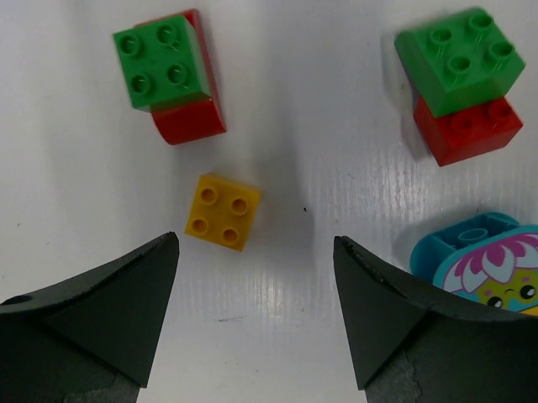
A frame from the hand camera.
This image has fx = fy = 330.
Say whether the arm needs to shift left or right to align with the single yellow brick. left
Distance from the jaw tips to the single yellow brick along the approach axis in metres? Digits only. 0.020
